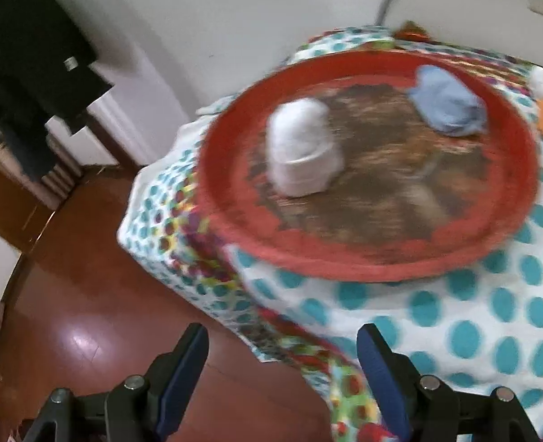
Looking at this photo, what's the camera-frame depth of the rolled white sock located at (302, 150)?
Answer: 19.2 cm
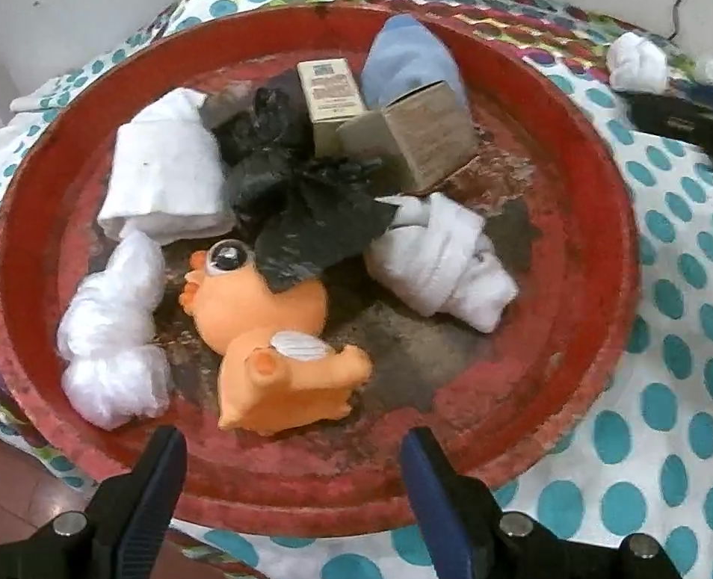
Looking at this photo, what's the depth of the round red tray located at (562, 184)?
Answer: 24.1 cm
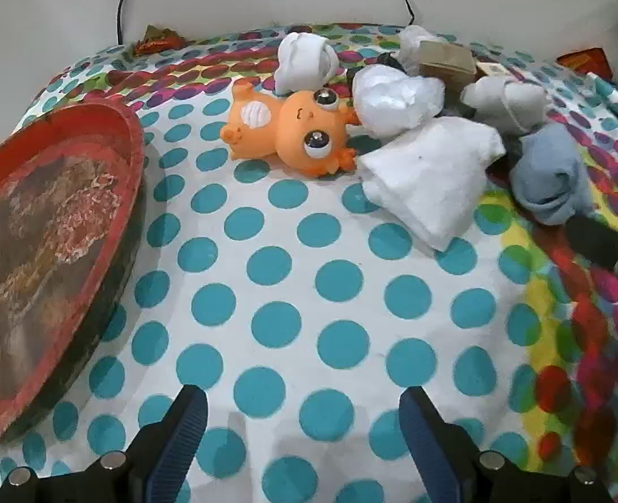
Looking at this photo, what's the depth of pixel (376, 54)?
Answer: 31.1 cm
